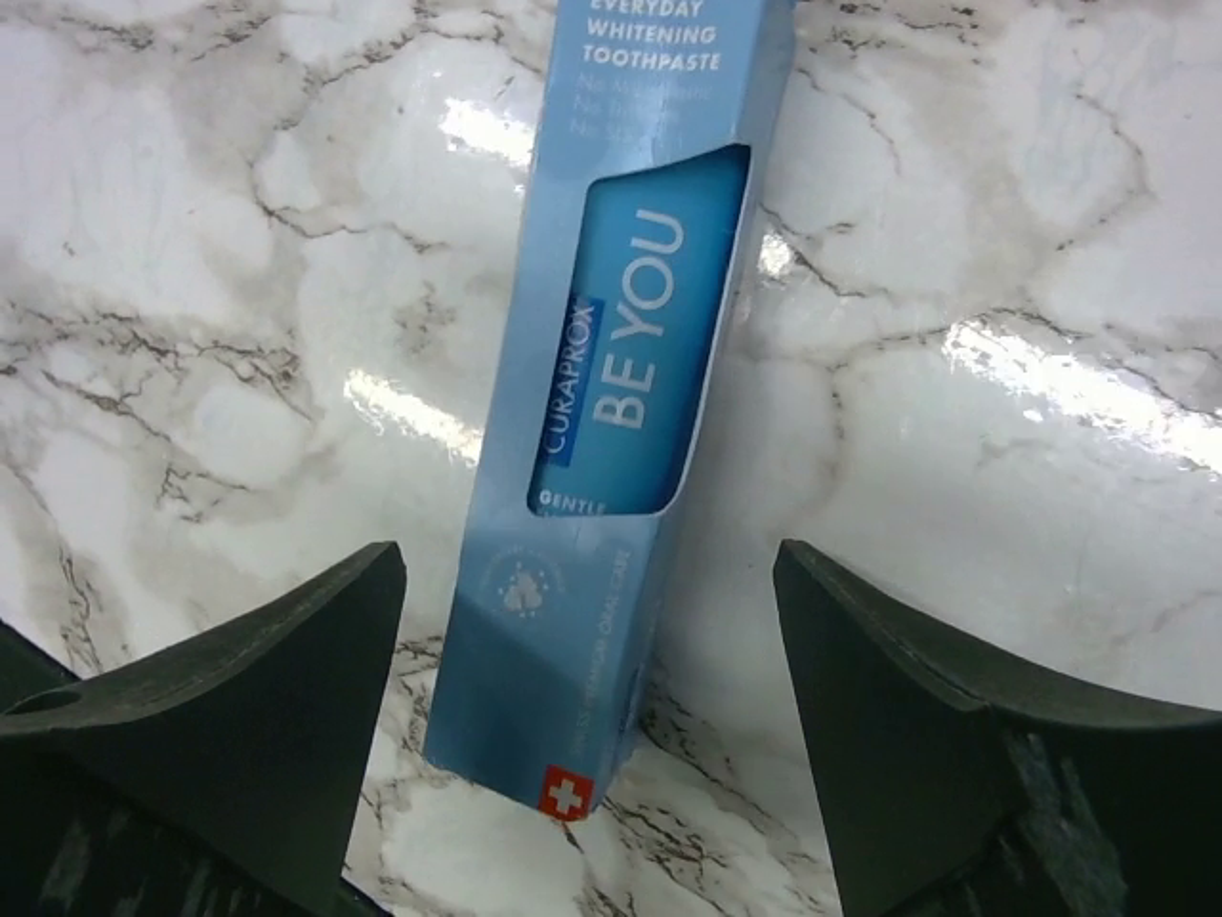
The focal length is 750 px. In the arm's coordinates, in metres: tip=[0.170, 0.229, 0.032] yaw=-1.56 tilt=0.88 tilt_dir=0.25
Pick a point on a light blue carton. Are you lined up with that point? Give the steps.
Light blue carton: at (621, 383)
Where the gripper would land if lowered straight down: (585, 561)
Error right in the image ≈ 0.013 m
Error up in the image ≈ 0.033 m
Image right, in the arm's axes = (cos(yaw), sin(yaw)) = (cos(-1.56), sin(-1.56)) = (0.011, -1.000)
Image up, in the arm's axes = (-sin(yaw), cos(yaw)) = (1.000, 0.011)
Move = error right · image right + error up · image up = 0.013 · (0.011, -1.000) + 0.033 · (1.000, 0.011) = (0.033, -0.013) m
Target = tip + move = (0.170, 0.229) + (0.033, -0.013) = (0.203, 0.216) m
Length of the move = √(0.033² + (-0.013)²) = 0.035 m
Lined up (within 0.02 m)? 0.035 ≥ 0.02, so no
